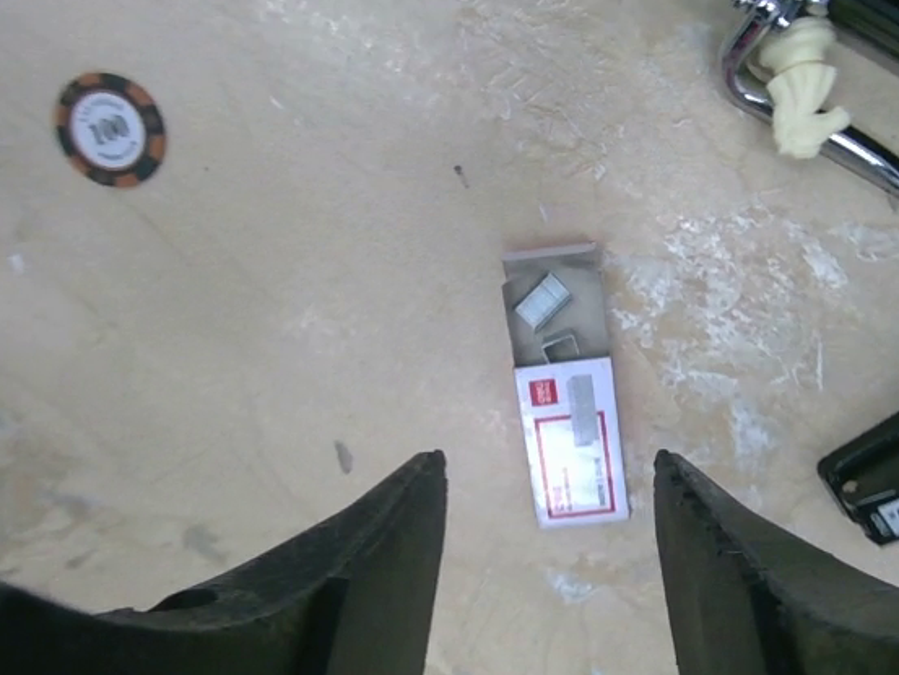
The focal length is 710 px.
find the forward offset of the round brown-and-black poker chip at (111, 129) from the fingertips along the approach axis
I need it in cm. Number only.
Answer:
16.1
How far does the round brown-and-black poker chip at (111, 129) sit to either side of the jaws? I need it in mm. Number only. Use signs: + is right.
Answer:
-160
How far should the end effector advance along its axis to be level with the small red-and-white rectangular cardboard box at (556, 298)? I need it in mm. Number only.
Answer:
123
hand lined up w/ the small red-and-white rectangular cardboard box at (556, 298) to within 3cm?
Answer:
no
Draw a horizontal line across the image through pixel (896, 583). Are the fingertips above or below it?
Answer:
above
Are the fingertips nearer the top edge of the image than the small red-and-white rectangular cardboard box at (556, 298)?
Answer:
no
